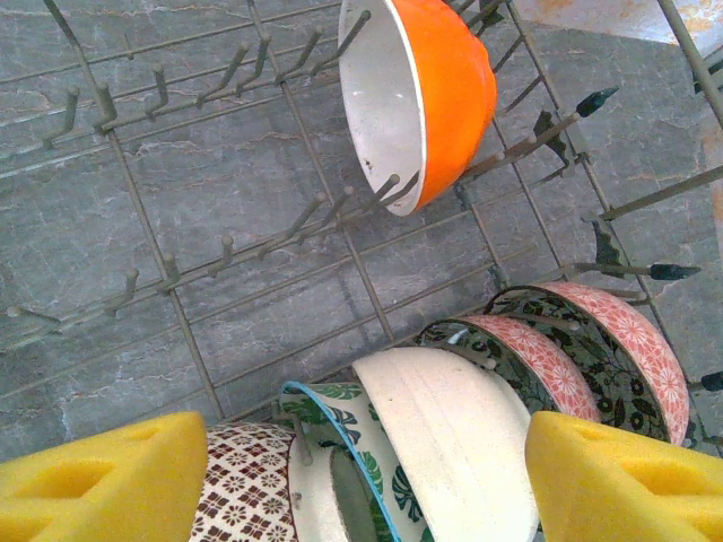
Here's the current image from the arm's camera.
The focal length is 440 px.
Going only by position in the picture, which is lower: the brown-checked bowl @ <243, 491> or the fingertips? The brown-checked bowl @ <243, 491> is lower in the picture.
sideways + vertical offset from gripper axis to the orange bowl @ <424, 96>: The alignment correction needed for the orange bowl @ <424, 96> in the gripper's frame is 0.023 m to the right and 0.057 m up.
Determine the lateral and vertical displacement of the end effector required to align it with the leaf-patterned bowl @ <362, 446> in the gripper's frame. The alignment correction needed for the leaf-patterned bowl @ <362, 446> in the gripper's frame is 0.002 m to the left and 0.065 m down.
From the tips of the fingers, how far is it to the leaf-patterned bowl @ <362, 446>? The gap from the gripper tips to the leaf-patterned bowl @ <362, 446> is around 0.086 m.
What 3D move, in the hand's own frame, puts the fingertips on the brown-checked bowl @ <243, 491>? Using the gripper's own axes, the move from the fingertips to the brown-checked bowl @ <243, 491> is 0.047 m to the left, 0.076 m down and 0.043 m forward.
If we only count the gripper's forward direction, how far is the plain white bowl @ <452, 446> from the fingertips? Measured along the approach axis, the fingertips are short of the plain white bowl @ <452, 446> by 0.052 m.
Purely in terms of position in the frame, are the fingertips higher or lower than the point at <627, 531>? In the frame, the fingertips appear higher than the point at <627, 531>.
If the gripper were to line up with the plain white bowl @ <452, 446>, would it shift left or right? In this image, the plain white bowl @ <452, 446> sits on the gripper's right.
